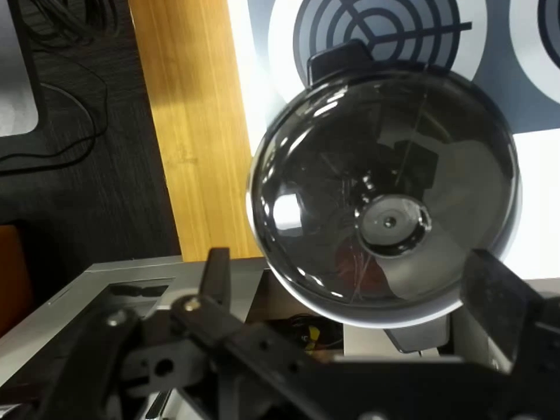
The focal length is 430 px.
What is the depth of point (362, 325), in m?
0.21
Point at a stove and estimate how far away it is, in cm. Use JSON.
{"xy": [547, 53], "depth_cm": 22.4}
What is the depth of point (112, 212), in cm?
124.6
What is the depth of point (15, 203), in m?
1.27
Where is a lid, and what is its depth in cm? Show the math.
Location: (384, 181)
Endpoints: (252, 218), (516, 165)
Size in the image = sqrt((516 - 252)^2 + (218 - 165)^2) = 269 px
Physical size ≈ 11.0 cm
Distance = focal length * physical size / size in the image = 430 * 11.0 / 269 = 17.6 cm
